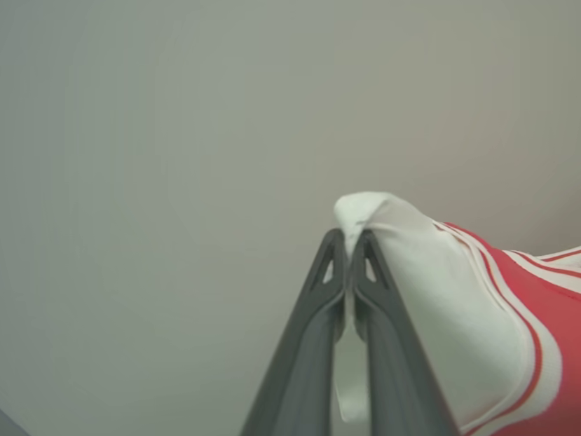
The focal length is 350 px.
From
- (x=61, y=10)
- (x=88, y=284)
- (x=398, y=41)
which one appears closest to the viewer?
(x=61, y=10)

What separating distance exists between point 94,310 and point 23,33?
0.26 m

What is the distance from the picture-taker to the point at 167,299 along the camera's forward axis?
0.38 meters

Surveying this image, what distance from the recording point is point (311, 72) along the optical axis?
322 millimetres

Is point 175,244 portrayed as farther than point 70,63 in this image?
Yes

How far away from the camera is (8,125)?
29.8 cm

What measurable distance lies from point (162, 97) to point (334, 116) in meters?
0.16

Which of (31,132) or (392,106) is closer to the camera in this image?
(31,132)

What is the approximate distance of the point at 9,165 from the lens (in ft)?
1.01

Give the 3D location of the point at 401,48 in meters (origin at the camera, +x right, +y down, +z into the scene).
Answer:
(0.110, -0.170, 0.327)

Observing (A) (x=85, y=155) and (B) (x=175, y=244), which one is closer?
(A) (x=85, y=155)

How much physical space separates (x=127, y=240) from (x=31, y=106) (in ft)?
0.44

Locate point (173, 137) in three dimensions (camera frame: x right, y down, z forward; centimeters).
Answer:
(-10.5, -7.4, 32.3)

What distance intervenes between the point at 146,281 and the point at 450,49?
0.39m

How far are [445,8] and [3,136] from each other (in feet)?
1.36

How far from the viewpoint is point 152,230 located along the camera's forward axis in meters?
0.35

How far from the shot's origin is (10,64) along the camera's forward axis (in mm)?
285

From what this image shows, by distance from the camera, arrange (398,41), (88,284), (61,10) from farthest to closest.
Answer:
(88,284)
(398,41)
(61,10)

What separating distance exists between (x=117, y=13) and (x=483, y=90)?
0.35 metres

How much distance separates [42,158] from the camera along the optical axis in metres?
0.31

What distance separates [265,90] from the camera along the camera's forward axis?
0.32 m

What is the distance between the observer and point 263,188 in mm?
354

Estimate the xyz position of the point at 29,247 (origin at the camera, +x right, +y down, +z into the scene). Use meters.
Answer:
(-0.241, 0.028, 0.341)
